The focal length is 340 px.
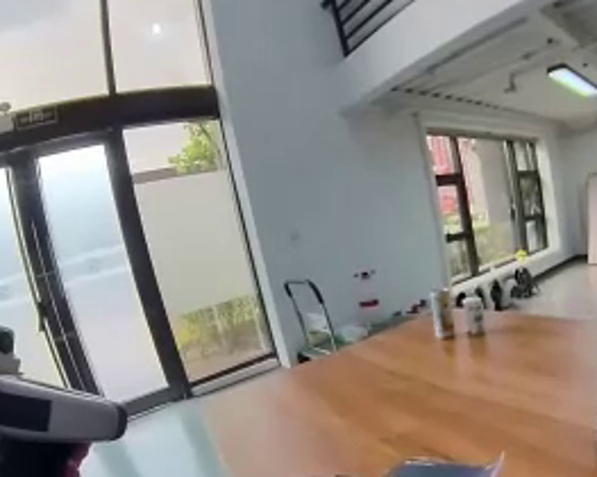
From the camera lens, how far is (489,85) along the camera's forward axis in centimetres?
376.5

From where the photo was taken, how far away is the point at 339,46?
143.58 inches

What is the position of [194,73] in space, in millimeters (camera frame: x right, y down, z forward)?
(-1013, -1616, 3289)

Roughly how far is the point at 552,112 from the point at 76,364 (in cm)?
706.0

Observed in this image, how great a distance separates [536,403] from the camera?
48.1cm

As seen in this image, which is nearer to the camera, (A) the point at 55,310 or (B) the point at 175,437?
(B) the point at 175,437

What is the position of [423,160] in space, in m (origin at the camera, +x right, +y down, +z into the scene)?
(1.464, -0.974, 3.998)

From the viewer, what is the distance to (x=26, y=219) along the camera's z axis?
8.430 feet

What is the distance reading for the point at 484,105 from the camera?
4521 mm

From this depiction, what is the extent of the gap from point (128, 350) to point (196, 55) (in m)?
2.856

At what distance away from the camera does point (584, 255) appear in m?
5.014

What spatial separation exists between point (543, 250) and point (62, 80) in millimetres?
6876

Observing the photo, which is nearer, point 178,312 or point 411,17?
point 411,17

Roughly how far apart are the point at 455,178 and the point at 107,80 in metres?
4.210

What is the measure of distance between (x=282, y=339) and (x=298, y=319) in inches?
9.47

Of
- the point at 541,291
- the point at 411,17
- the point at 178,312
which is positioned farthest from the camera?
the point at 541,291

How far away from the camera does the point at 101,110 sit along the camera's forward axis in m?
2.878

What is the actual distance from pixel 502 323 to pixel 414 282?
9.259 ft

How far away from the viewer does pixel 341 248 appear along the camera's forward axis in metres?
3.365

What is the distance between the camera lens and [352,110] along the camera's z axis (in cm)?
360.3

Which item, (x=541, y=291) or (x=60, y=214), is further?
(x=541, y=291)

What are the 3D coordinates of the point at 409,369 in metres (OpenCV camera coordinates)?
(0.279, 0.322, 0.784)

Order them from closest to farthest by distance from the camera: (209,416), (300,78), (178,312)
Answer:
1. (209,416)
2. (178,312)
3. (300,78)
